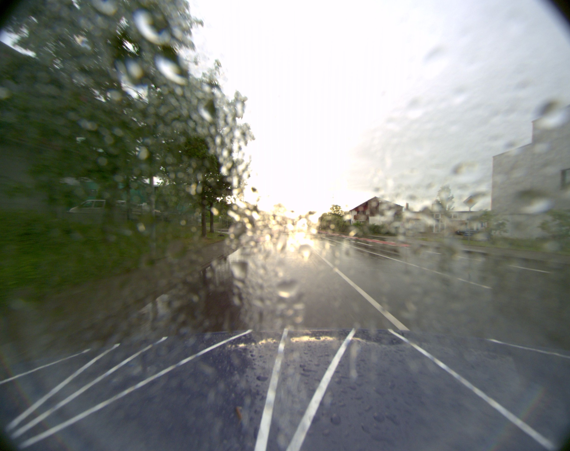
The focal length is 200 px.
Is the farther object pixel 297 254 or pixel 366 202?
pixel 366 202

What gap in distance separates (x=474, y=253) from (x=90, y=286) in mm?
14914

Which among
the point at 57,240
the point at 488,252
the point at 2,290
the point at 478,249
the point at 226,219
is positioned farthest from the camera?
the point at 226,219

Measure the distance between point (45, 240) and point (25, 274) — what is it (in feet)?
8.07

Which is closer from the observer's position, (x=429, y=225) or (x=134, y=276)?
(x=134, y=276)

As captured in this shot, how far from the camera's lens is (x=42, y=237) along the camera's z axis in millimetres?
5885

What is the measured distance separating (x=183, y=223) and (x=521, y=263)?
2255 cm

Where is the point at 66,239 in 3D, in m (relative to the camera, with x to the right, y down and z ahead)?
(-7.27, 0.46, 6.81)

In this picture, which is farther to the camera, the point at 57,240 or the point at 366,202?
the point at 366,202

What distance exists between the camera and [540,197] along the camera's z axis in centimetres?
1596

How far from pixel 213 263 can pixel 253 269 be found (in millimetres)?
1970

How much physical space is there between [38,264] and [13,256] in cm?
112

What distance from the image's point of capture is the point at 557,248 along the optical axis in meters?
11.8

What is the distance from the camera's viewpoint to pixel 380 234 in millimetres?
37501

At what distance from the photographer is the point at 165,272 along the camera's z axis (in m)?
6.70

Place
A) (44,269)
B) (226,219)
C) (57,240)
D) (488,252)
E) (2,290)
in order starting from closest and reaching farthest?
1. (2,290)
2. (44,269)
3. (57,240)
4. (488,252)
5. (226,219)

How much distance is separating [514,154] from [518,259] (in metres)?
24.5

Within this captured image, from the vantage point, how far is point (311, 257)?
9635 mm

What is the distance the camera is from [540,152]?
15915mm

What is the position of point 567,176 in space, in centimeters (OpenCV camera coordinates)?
(2286, -393, 1620)

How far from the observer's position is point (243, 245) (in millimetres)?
14745

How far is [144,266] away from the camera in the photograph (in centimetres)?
721

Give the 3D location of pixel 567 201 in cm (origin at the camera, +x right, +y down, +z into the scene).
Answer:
(1999, -165, 1413)
